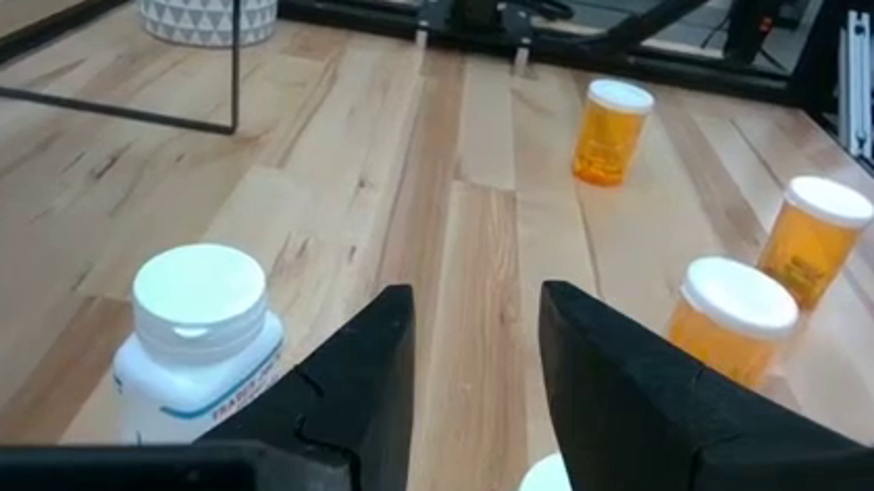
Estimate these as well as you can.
Quick one: the white bottle at pixel x=196, y=358 or the white cap at pixel x=737, y=296, which is farther out from the camera?
Options: the white bottle | the white cap
the white cap
Width across the white cap at pixel x=737, y=296, please.
Options: 0.5 centimeters | 4.4 centimeters | 2.2 centimeters | 1.1 centimeters
4.4 centimeters
